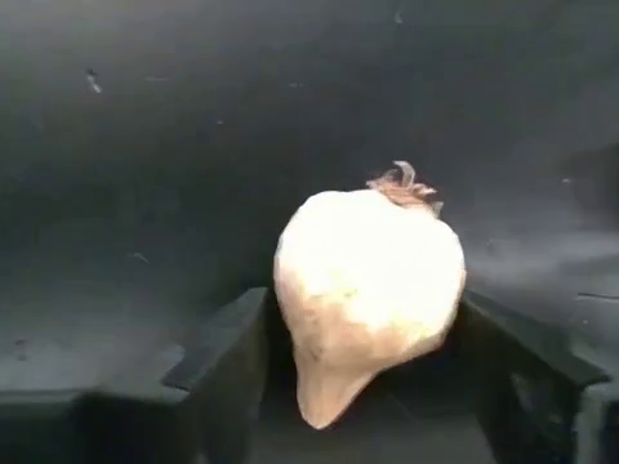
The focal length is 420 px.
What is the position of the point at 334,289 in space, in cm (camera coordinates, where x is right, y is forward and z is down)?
(0.6, 9.5, 1.3)

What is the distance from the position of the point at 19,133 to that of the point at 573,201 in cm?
18.5

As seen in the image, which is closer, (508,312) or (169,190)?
(508,312)

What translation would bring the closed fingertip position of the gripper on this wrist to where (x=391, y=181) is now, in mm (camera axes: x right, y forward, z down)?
(12, 25, -35)

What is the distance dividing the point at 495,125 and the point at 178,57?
0.11 metres

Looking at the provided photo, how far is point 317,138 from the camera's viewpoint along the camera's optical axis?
13.8 centimetres

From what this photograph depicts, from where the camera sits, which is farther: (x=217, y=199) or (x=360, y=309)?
(x=217, y=199)

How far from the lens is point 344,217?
10.1 cm

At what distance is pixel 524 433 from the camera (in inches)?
2.82

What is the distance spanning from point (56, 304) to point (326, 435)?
0.320 ft

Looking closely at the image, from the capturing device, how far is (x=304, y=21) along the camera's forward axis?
0.14 meters

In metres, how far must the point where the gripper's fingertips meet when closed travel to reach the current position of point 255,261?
0.04

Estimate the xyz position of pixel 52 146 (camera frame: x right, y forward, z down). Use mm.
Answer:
(-86, 142, -29)

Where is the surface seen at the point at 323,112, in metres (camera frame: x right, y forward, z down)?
(0.005, 0.138, -0.039)

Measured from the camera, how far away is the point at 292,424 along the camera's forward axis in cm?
13.2

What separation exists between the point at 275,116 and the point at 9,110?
9.0 cm

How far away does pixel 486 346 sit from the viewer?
84 millimetres

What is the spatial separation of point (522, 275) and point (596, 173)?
41 mm

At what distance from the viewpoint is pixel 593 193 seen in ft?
0.43

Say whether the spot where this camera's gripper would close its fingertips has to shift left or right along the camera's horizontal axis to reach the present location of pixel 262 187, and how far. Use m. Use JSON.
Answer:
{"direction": "left", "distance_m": 0.030}

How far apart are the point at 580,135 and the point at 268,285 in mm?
113

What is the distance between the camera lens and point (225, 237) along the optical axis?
0.14 m

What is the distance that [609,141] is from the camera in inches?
5.20

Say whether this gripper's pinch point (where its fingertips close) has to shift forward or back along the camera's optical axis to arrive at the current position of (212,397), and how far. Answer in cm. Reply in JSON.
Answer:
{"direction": "back", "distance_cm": 4.4}

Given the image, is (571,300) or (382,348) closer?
(382,348)
